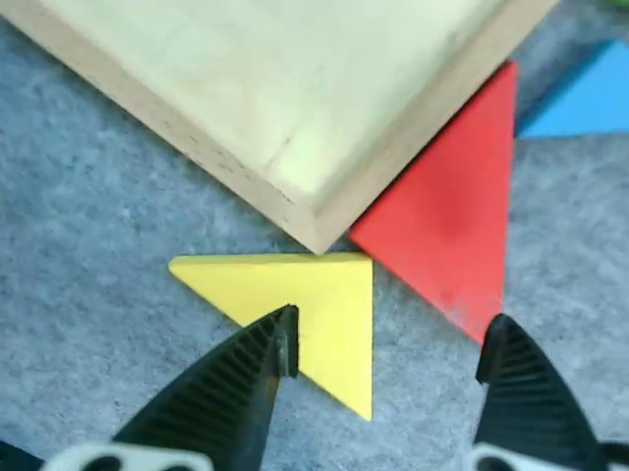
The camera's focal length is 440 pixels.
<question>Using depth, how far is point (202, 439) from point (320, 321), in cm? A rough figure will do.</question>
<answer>Around 8 centimetres.</answer>
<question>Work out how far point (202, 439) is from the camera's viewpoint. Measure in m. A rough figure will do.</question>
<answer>Around 0.08 metres.</answer>
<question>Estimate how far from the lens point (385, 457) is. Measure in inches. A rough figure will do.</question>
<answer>Around 7 inches.</answer>
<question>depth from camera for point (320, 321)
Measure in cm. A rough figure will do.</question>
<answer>Around 15 centimetres.</answer>
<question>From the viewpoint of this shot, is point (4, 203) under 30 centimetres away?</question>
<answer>Yep.</answer>
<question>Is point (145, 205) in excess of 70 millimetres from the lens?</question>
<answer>Yep.</answer>
